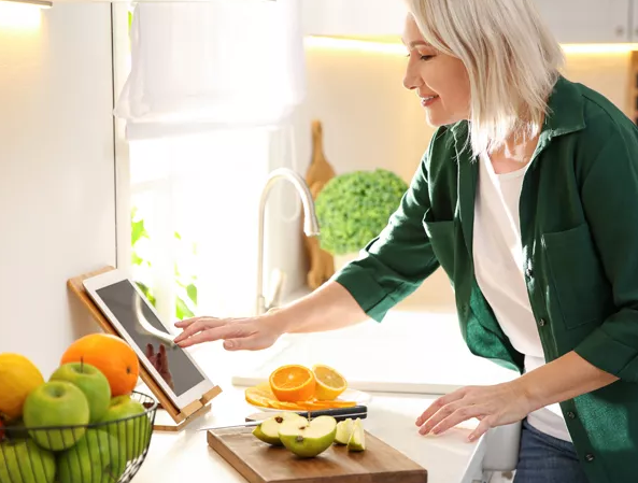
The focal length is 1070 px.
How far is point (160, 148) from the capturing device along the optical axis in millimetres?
2371

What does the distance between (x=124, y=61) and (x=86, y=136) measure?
0.19 meters

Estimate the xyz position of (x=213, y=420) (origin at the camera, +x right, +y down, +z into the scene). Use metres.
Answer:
(-0.17, 0.29, 1.70)

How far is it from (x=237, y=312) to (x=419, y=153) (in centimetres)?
129

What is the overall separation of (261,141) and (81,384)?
5.12ft

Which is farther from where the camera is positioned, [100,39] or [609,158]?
[100,39]

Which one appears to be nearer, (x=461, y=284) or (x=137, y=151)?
(x=461, y=284)

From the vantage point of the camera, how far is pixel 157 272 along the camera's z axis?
2.29 metres

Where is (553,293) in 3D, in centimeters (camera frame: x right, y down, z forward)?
(34, 7, 155)

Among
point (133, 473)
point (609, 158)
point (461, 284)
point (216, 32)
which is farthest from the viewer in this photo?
point (216, 32)

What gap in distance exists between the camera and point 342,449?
1462 mm

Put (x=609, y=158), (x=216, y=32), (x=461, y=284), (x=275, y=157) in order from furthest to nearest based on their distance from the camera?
(x=275, y=157) > (x=216, y=32) > (x=461, y=284) > (x=609, y=158)

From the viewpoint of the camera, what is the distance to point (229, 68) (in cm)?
218

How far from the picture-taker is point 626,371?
1.47m

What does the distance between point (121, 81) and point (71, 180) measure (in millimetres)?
250

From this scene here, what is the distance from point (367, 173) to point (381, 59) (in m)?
0.74

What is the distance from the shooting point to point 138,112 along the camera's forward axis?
181 centimetres

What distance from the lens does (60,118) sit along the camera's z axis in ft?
5.39

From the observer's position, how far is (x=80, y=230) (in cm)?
173

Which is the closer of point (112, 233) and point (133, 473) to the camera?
point (133, 473)

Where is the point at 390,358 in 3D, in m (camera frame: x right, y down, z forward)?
(0.16, 0.26, 2.33)

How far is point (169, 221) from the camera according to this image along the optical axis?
7.74 feet

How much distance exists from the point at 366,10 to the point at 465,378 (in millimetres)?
1164
